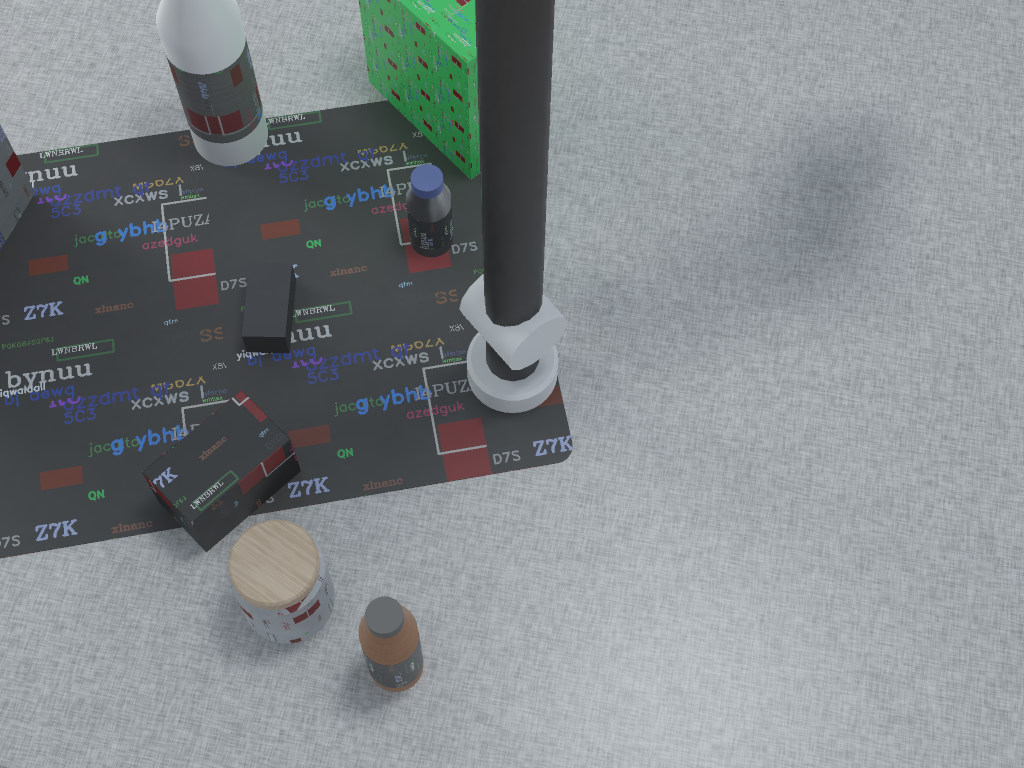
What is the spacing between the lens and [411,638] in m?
1.188

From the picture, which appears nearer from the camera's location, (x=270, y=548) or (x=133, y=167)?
(x=270, y=548)

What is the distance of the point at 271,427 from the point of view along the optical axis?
130.5 cm

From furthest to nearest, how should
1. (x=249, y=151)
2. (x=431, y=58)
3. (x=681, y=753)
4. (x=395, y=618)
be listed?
(x=249, y=151) → (x=431, y=58) → (x=681, y=753) → (x=395, y=618)

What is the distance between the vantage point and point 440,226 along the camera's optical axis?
1.420 metres

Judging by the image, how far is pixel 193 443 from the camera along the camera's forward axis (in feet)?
4.257

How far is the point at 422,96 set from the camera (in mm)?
1467

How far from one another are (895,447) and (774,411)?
116 mm

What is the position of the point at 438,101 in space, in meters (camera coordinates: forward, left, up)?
(1.443, 0.071, 0.273)

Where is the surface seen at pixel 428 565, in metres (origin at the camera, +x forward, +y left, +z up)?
(1.330, 0.075, -0.162)

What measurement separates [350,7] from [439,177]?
1.074ft

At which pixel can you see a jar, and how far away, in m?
(281, 581), 1.212 m

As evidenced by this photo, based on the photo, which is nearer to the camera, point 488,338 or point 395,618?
point 395,618

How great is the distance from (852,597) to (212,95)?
0.749 meters

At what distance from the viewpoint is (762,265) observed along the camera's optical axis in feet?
4.812

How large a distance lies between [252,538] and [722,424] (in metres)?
0.451

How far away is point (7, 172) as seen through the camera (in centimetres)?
143.1

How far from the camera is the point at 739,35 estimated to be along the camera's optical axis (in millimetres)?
1589
